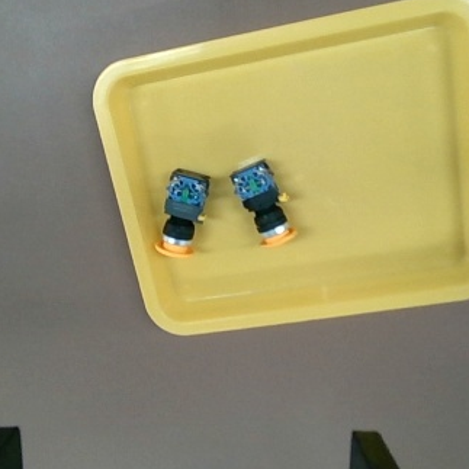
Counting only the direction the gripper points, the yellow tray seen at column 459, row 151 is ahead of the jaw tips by thirty-four centimetres.
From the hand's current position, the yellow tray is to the right.
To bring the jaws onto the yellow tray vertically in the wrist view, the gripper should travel ten centimetres up.
